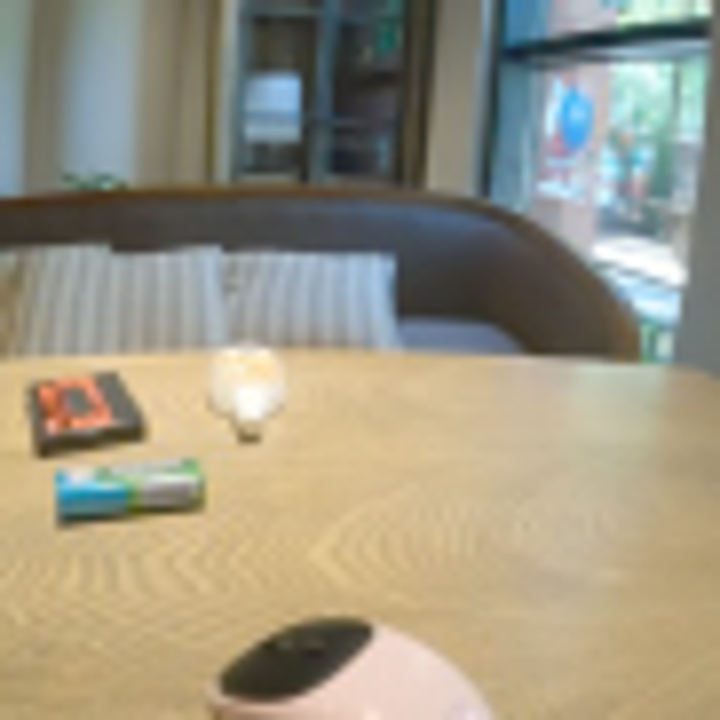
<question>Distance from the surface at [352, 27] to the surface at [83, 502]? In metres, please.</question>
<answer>2.58 meters</answer>
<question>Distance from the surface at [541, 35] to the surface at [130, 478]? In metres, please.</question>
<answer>2.29 meters</answer>
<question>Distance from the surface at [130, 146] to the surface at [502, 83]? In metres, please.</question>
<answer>1.47 meters</answer>
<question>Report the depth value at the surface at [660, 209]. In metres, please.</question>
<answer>1.68 meters</answer>
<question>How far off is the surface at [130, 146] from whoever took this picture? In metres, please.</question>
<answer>2.66 meters</answer>
